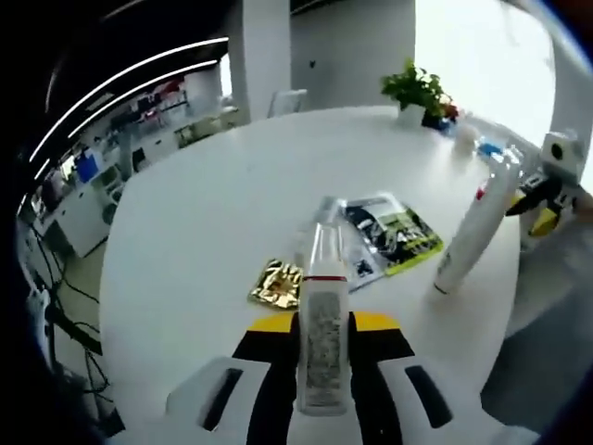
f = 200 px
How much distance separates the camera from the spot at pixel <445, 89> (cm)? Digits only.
138.0
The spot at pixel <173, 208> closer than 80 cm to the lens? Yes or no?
Yes
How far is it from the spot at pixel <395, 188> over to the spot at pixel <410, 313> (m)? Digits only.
0.261
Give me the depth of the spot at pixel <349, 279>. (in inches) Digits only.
8.9
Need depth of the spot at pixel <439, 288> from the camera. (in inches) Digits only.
6.7
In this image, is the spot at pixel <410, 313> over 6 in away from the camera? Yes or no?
Yes
